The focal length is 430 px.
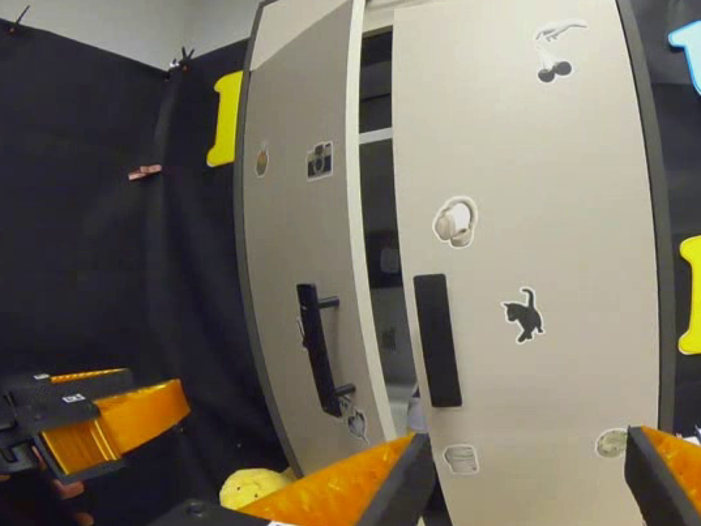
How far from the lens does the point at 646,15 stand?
672 millimetres

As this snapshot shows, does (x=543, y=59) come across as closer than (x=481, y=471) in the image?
Yes

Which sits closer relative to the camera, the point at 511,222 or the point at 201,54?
the point at 511,222

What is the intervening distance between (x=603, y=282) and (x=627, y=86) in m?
0.23

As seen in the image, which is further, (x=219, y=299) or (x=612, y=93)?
(x=219, y=299)

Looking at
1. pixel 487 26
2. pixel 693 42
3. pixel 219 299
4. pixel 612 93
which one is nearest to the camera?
pixel 612 93

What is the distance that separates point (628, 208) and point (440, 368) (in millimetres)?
255

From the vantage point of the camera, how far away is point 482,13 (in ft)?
1.21

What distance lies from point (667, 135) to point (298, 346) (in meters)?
0.88

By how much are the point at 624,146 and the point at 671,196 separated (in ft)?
1.85

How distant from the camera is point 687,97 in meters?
0.65

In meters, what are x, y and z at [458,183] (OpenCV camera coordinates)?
(0.101, -0.087, 0.386)

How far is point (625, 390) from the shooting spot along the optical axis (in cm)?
33.3

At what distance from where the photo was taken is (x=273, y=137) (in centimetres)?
45.0

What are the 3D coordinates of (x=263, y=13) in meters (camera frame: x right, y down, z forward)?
(-0.176, -0.407, 0.531)

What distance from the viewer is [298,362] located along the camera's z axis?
0.45 m

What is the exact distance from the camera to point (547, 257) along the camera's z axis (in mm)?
359

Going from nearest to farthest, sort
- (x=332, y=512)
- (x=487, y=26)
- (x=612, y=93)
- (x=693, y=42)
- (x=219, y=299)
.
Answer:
1. (x=332, y=512)
2. (x=612, y=93)
3. (x=487, y=26)
4. (x=693, y=42)
5. (x=219, y=299)

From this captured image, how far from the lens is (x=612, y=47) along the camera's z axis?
1.041 ft

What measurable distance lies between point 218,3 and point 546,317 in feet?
5.22

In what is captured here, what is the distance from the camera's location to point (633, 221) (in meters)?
0.32

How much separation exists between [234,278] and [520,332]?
2.892 ft

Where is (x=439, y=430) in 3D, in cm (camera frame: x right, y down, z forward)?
(8.0, 20.0, 40.6)
